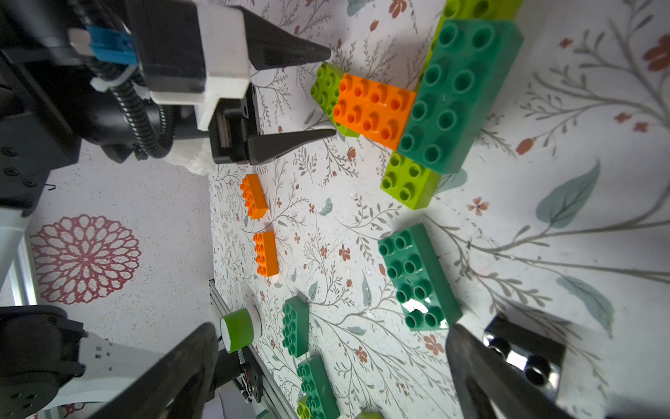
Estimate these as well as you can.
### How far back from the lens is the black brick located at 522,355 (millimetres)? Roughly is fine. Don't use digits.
One hundred twenty millimetres

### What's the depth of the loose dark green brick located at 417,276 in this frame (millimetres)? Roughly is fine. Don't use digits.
One hundred sixty-one millimetres

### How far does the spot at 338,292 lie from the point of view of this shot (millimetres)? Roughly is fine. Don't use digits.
Two hundred fifty-eight millimetres

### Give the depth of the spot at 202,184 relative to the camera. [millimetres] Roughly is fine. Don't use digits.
Seven hundred twenty-four millimetres

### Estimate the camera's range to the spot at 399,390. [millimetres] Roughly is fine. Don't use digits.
Two hundred five millimetres

